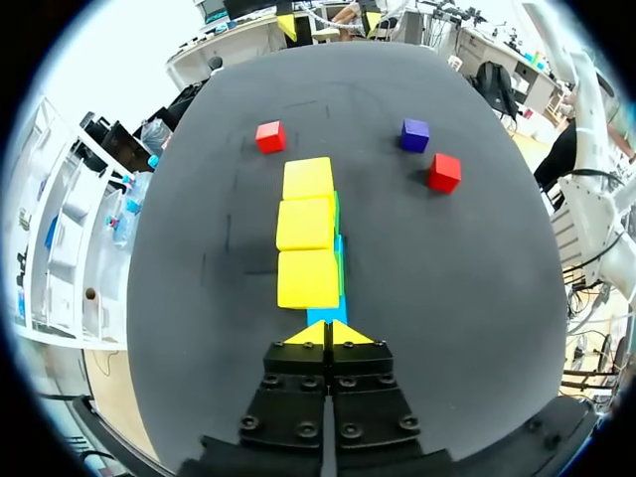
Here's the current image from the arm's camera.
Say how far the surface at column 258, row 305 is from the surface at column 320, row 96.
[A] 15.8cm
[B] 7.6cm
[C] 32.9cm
[C]
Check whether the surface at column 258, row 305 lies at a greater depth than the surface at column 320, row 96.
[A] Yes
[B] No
[B]
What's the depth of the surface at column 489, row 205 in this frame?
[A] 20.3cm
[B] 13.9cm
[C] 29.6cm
[A]
